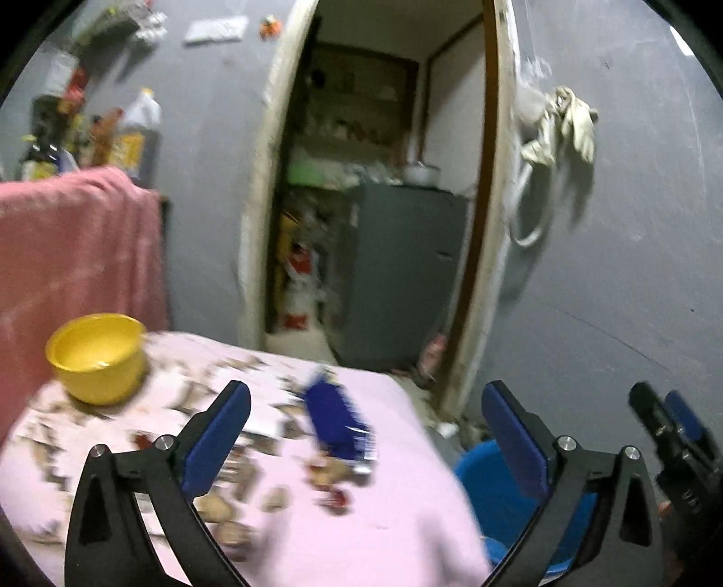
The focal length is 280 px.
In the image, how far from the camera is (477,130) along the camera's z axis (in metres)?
1.057

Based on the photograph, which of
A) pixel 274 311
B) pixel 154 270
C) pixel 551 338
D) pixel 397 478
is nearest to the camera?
pixel 397 478

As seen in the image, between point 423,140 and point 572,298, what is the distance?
1505 mm

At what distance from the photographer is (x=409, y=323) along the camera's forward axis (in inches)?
48.29

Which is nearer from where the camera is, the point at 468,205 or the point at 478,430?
the point at 478,430

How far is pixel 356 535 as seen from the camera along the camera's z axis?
0.146m

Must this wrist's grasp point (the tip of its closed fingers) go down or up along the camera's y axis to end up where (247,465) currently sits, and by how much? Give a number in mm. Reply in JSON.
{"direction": "down", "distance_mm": 99}

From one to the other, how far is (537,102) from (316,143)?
151.0 centimetres

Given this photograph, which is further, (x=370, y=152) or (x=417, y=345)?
(x=370, y=152)

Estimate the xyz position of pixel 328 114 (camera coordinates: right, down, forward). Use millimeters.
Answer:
(-246, -1348, 1616)

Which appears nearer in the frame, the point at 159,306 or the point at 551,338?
the point at 159,306

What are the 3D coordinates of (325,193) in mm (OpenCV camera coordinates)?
(-250, -732, 1714)

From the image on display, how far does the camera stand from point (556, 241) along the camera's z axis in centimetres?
67.5

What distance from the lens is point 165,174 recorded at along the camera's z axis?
1.645 ft

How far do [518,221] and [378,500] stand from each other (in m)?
0.869

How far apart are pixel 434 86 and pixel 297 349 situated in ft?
6.314

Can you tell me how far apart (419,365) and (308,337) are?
658 mm

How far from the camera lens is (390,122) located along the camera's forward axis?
67.56 inches

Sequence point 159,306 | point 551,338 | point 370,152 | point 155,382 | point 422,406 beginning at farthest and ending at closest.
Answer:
1. point 370,152
2. point 422,406
3. point 551,338
4. point 159,306
5. point 155,382

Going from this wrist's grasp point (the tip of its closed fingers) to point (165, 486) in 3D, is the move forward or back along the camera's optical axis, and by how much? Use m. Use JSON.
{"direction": "back", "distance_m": 0.087}

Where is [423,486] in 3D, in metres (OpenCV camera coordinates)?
(0.051, 0.154, 0.194)

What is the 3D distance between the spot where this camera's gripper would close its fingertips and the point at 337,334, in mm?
1198

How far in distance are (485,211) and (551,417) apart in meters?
0.685

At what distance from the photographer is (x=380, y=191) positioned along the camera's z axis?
1007 millimetres

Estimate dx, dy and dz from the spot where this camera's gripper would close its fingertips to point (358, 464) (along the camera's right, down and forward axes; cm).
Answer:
(-0.3, 8.5, 5.2)

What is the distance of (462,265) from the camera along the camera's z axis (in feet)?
3.985

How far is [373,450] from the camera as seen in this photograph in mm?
229
